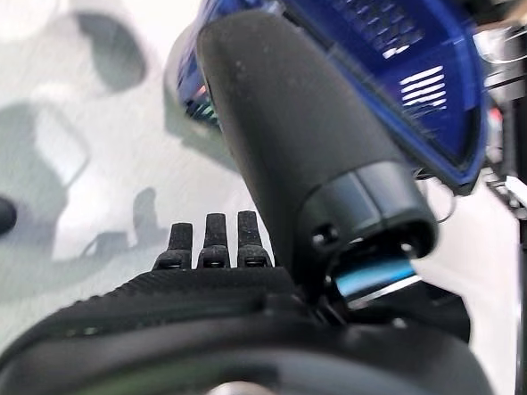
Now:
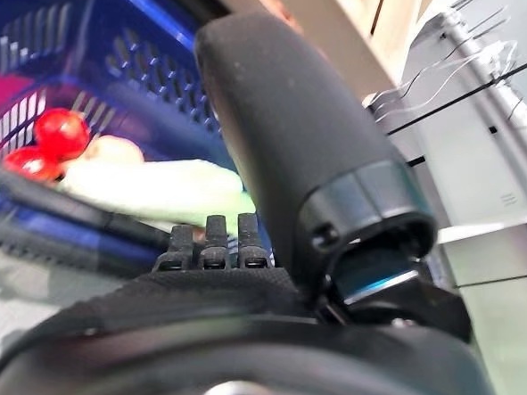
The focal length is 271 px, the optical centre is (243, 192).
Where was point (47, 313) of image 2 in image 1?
[209, 164]
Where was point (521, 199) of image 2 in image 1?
out of view
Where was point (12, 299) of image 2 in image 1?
[189, 147]
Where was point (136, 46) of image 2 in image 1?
out of view
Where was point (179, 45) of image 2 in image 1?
out of view
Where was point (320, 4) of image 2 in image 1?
out of view
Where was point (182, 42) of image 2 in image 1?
out of view
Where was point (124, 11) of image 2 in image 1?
out of view
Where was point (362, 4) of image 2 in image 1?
out of view
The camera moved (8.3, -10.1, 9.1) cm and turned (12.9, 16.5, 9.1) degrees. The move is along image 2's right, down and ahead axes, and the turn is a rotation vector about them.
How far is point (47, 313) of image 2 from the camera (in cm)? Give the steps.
Same point in image 1: (209, 164)
Lens distortion: small
Corrected for the turn = (209, 164) rotated by (-12.9, -16.5, -9.1) degrees = (125, 239)
Disparity in x = 125 - 47 = 78 px
Pixels from centre = 125 - 243 = -118 px
Depth = (focal length * move right - pixels from centre * move ahead) / disparity = (271 * 8.3 - (-118) * 9.1) / 78 = (2249.3 - (-1073.8)) / 78 = 3323.1 / 78 = 42.6 cm
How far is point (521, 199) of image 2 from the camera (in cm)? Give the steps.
Same point in image 1: out of view, so can't triangulate
Depth by eye ≈ 120.5 cm
